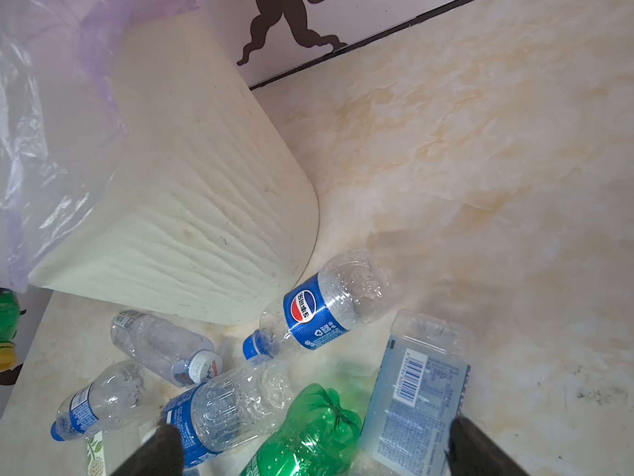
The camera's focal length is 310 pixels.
Before approaching the ribbed bin @ [197, 189], the arm must first move 7.7 centimeters to the left and 3.2 centimeters up.
In the left-right direction, the pale-label bottle @ [410, 403] is displaced from the claw by 6.5 centimeters to the right.
The blue-label bottle @ [316, 309] lies roughly 16.7 centimeters from the fingertips.
Along the gripper's pointing direction, the ribbed bin @ [197, 189] lies ahead of the fingertips by 14.9 centimeters.
The approach depth from the fingertips to the pale-label bottle @ [410, 403] is about 7.9 centimeters.
